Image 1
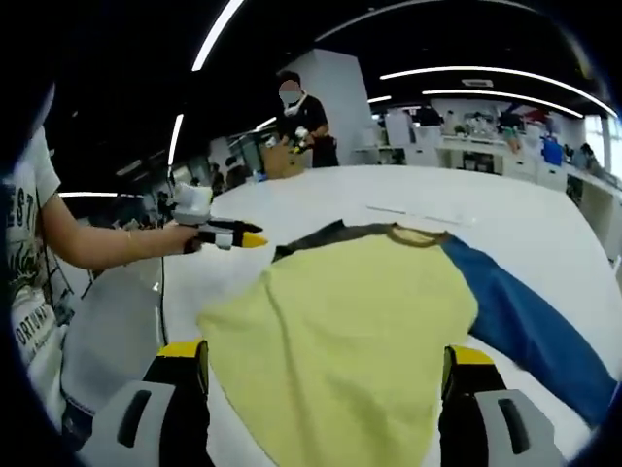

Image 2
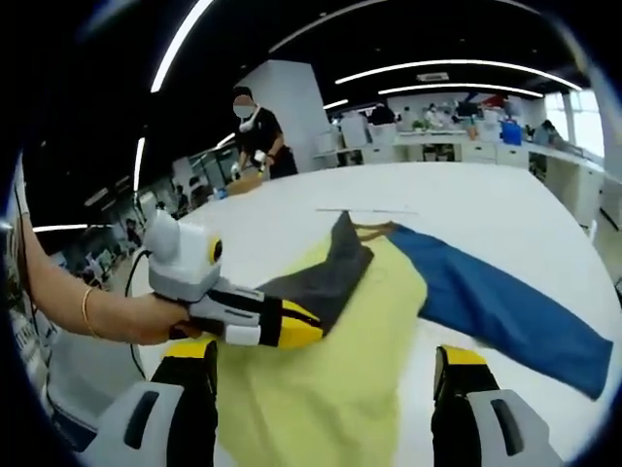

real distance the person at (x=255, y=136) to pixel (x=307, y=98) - 1983 millimetres
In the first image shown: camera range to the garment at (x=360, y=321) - 223 millimetres
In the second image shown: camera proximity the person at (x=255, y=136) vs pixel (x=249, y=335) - Pixel (x=249, y=335)
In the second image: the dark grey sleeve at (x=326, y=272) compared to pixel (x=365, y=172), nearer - The dark grey sleeve at (x=326, y=272)
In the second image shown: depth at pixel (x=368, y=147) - 2170 millimetres
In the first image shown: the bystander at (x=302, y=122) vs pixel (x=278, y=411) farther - The bystander at (x=302, y=122)
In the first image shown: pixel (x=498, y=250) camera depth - 271 millimetres
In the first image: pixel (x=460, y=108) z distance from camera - 3276 millimetres
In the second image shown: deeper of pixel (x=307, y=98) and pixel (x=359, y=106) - Pixel (x=359, y=106)
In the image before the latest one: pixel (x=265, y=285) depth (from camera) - 337 millimetres
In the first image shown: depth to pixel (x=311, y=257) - 367 millimetres
